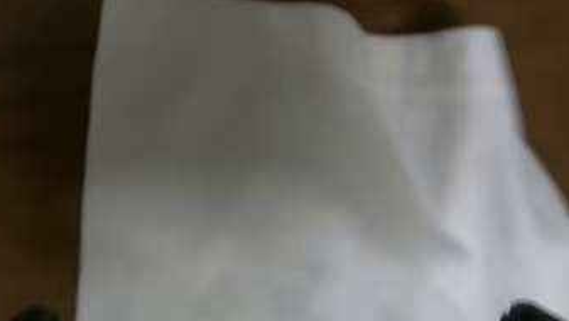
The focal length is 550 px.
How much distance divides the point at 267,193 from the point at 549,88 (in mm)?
103

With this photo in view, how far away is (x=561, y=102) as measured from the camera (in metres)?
0.187

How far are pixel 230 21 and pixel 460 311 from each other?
4.66 inches

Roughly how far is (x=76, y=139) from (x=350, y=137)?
85mm

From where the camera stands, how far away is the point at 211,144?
0.563ft

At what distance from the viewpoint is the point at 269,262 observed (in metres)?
0.171

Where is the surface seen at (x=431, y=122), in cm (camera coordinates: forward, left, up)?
(18.0, -4.8, 1.3)

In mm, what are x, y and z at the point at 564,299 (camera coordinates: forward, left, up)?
(180, -92, -45)

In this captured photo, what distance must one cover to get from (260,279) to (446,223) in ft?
0.204

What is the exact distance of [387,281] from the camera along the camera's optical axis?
6.86 inches

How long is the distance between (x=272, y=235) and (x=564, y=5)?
0.130 meters

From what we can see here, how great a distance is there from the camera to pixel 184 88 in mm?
172

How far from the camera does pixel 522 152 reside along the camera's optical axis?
0.181m

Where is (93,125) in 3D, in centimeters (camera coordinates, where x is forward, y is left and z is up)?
(16.8, 5.9, 1.1)

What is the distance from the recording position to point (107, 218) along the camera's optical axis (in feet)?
0.545

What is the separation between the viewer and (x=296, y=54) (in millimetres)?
177

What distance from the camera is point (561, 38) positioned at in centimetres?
18.9
